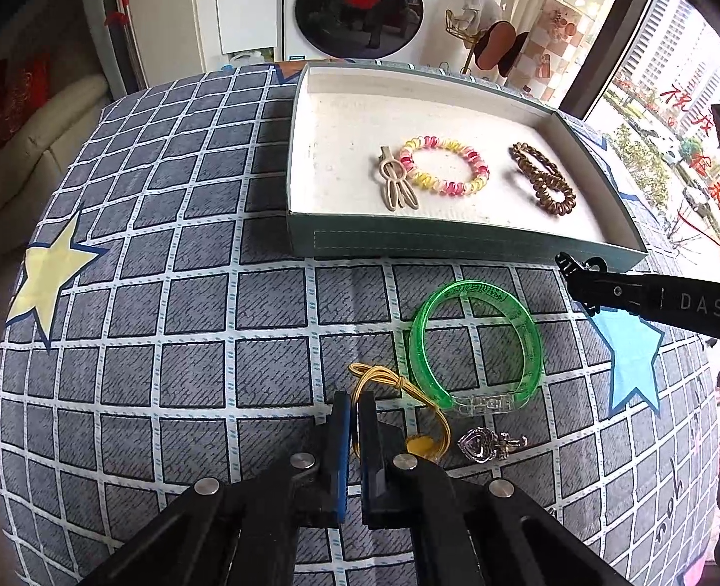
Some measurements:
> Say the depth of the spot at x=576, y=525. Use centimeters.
Approximately 10.9 cm
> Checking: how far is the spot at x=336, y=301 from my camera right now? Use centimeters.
Approximately 15.8 cm
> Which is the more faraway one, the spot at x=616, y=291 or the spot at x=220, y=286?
The spot at x=220, y=286
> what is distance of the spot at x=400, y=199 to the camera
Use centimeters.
Approximately 19.1 cm
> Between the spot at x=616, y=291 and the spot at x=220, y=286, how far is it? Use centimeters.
Approximately 20.8 cm
